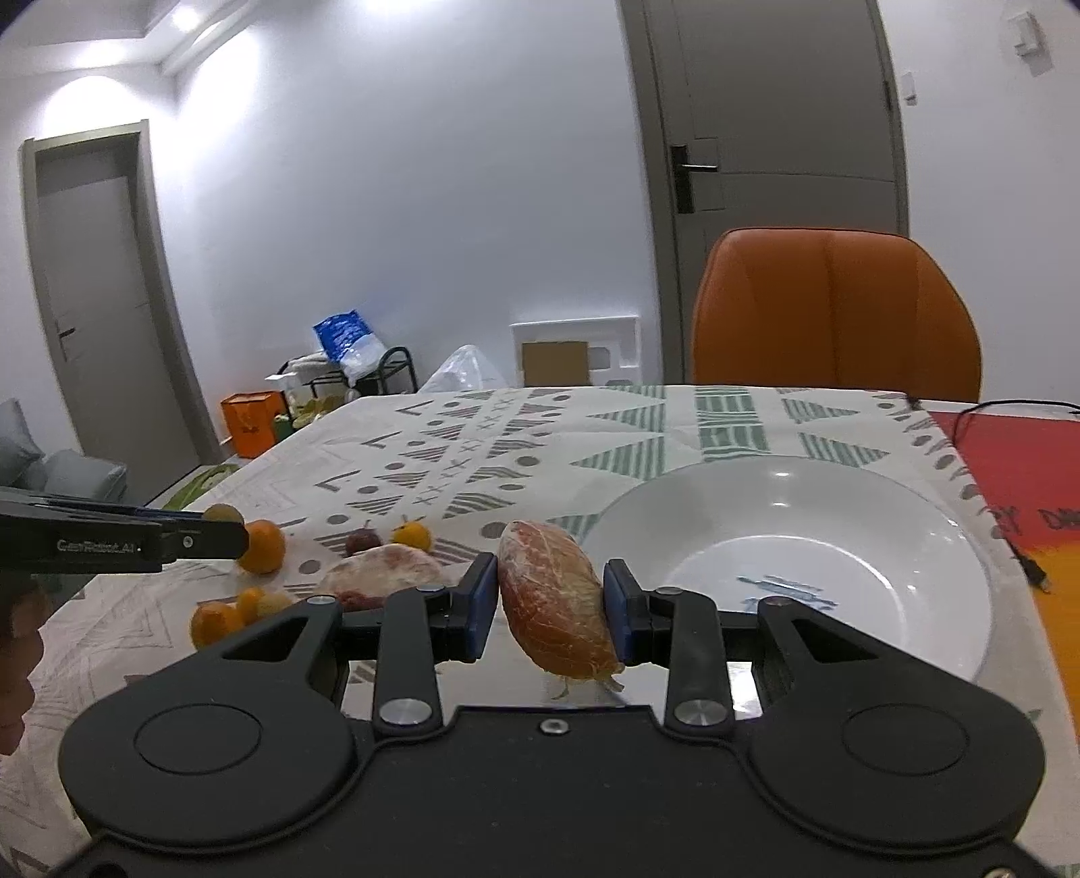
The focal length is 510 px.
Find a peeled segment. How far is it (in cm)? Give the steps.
Location: (549, 586)
Opposite edges: (506, 615), (601, 589)
Span in the image = √((601 − 506)² + (615 − 589)²) = 98 px
True span ≈ 2.4 cm
Depth = focal length × true span ÷ span in the image = 510 × 2.4 ÷ 98 = 12.5 cm
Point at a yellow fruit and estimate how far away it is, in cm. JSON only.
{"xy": [215, 620], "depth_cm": 23.3}
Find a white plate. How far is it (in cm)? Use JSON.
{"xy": [838, 537], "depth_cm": 25.7}
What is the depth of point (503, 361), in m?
1.942
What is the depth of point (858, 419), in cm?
40.5
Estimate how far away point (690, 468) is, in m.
0.302
